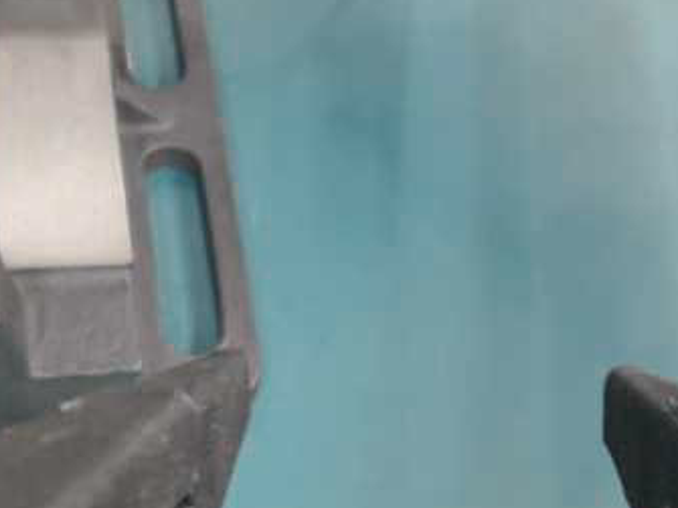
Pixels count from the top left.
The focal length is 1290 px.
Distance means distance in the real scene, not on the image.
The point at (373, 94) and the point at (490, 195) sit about 52 millimetres from each other.
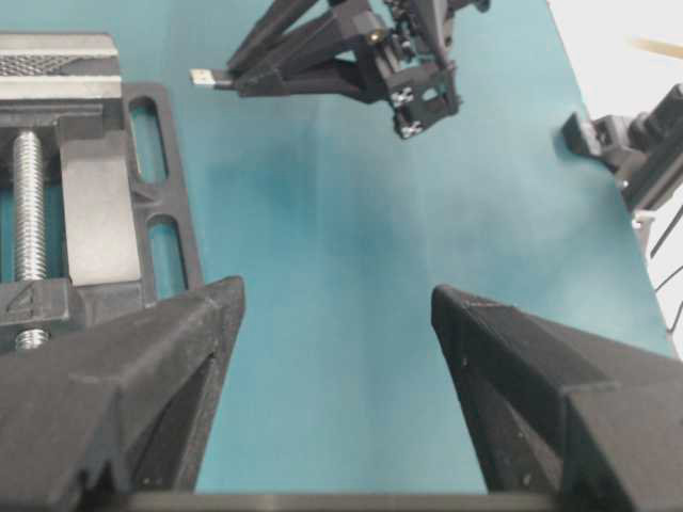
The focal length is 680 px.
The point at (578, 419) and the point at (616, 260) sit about 408 millimetres from each other.
